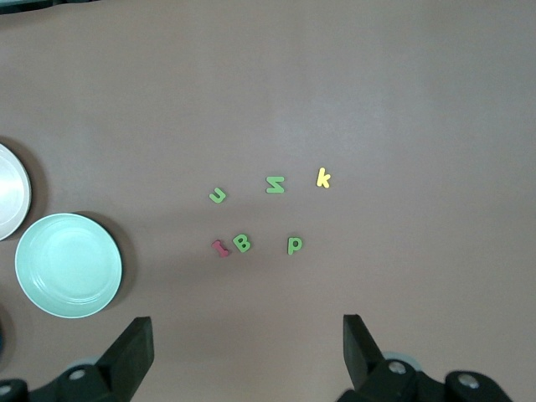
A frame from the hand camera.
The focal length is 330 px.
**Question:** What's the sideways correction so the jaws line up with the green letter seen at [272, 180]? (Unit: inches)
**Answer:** 0.8 inches to the right

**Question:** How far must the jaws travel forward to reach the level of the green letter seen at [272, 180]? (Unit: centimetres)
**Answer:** 43.1 centimetres

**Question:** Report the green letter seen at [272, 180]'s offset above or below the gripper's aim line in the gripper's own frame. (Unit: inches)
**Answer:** 2.0 inches up

